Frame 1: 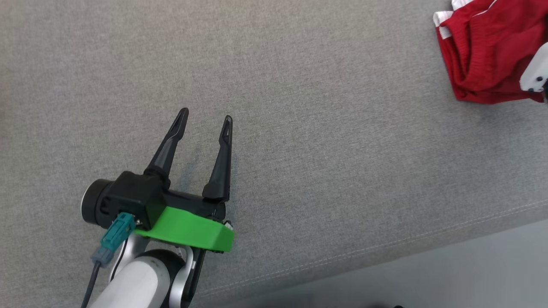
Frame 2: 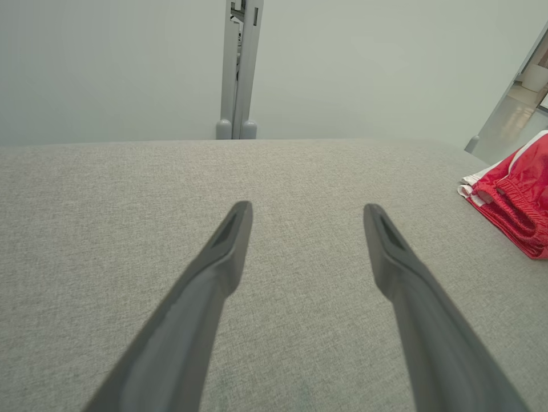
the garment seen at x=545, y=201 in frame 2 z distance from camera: 31 cm
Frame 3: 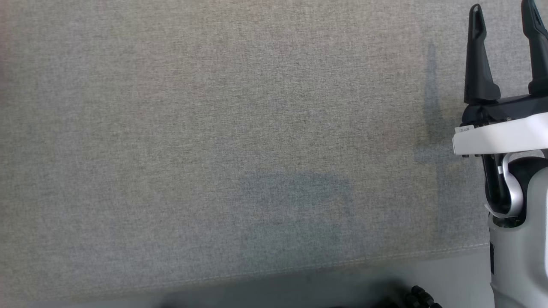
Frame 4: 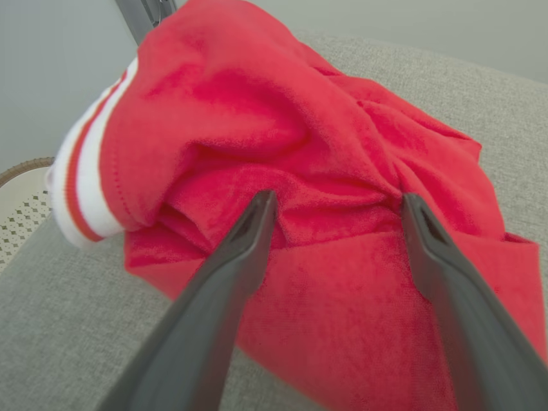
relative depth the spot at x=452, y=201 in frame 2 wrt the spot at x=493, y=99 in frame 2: -61 cm
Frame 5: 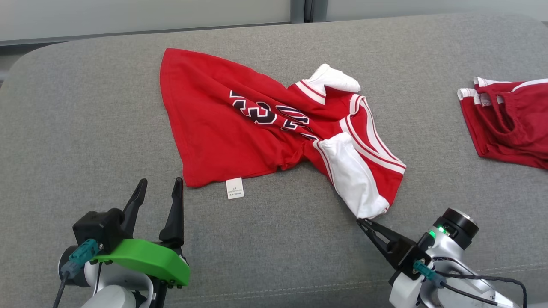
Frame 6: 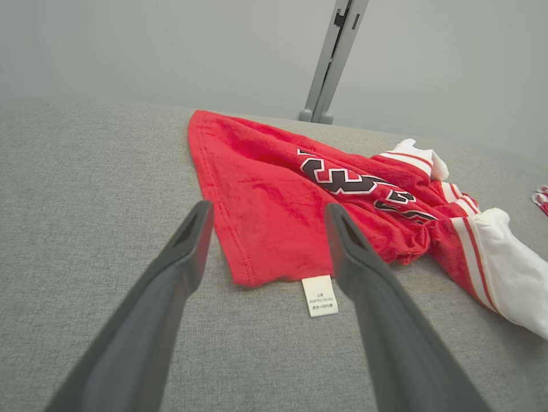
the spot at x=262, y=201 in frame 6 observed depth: 28 cm
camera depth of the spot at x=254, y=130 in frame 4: 12 cm
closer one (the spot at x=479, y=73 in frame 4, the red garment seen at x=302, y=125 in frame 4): the red garment seen at x=302, y=125 in frame 4
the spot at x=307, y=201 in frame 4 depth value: 12 cm
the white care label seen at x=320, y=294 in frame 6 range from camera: 24 cm
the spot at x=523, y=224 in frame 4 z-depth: 14 cm
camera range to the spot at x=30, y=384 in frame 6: 16 cm
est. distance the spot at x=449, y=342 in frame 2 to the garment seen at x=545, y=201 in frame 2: 40 cm
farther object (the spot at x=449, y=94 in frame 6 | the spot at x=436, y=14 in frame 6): the spot at x=449, y=94 in frame 6
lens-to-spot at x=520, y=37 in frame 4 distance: 42 cm
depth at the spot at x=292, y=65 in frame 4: 11 cm
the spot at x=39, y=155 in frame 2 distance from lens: 31 cm
